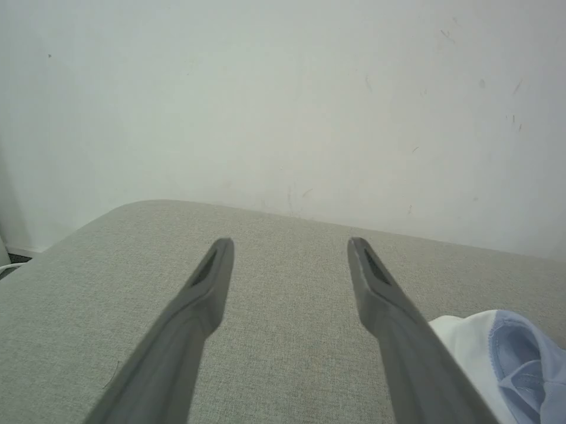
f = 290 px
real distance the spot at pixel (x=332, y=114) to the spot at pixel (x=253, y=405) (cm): 50
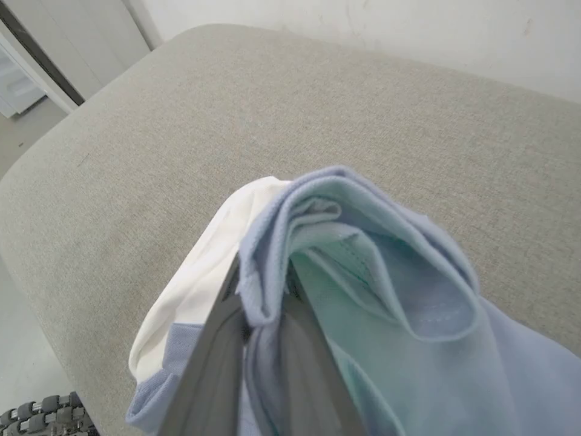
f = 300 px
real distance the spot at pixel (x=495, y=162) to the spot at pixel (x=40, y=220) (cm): 48
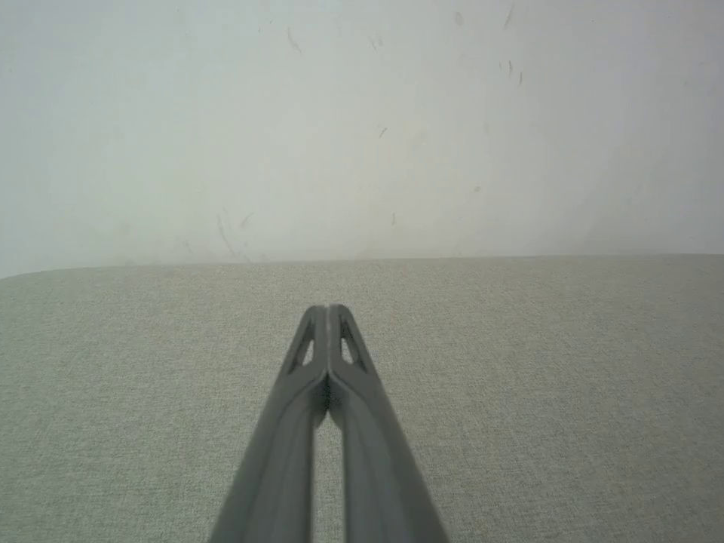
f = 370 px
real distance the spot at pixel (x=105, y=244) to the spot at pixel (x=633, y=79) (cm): 81
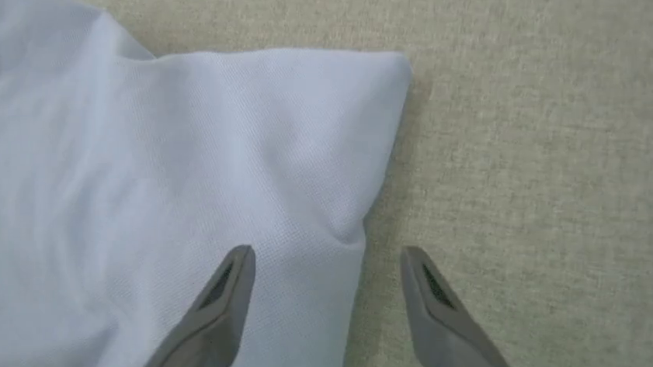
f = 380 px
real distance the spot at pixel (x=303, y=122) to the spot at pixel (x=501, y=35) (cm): 9
